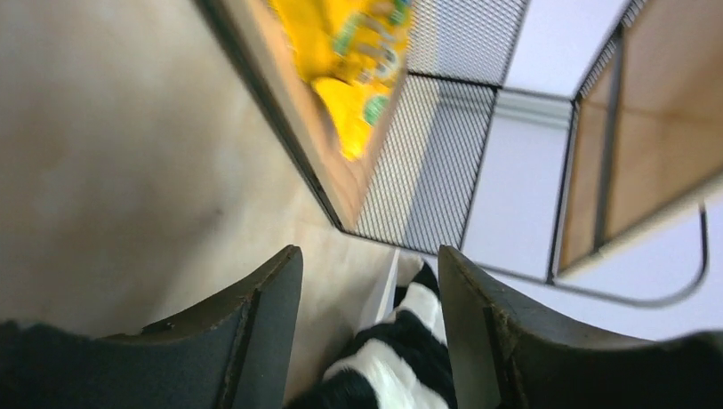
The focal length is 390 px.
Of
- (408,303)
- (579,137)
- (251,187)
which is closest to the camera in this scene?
(251,187)

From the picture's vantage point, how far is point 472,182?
311 mm

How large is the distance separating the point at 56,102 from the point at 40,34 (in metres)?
0.013

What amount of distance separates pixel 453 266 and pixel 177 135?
0.095 m

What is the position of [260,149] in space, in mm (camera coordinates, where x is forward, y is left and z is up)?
(165, 43, 23)

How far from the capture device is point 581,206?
24.5cm

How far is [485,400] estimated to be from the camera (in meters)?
0.088

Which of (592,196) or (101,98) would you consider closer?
(101,98)

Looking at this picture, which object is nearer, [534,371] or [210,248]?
[534,371]

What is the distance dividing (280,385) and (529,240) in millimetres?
770

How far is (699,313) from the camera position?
27.51 inches

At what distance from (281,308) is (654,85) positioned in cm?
20.6

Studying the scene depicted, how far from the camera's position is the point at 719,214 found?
0.714 meters

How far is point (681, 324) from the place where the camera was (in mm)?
703

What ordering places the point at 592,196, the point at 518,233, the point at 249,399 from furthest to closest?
the point at 518,233
the point at 592,196
the point at 249,399

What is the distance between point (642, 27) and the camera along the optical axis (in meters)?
0.222

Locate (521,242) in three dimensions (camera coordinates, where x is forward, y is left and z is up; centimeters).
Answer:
(78.8, -33.3, -7.9)

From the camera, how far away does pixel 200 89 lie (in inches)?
4.79

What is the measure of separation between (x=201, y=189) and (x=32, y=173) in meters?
0.055

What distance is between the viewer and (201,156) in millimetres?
130

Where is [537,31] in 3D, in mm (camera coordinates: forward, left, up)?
(519, -242, 238)

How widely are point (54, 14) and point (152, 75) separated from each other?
26 millimetres

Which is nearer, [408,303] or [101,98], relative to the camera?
[101,98]
